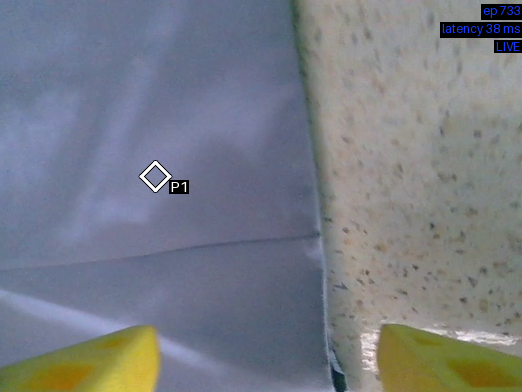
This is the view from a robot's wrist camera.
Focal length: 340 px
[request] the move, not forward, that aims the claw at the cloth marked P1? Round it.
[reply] Left 0.06 meters; up 0.01 meters
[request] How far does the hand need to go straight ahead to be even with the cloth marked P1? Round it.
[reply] 0.10 meters
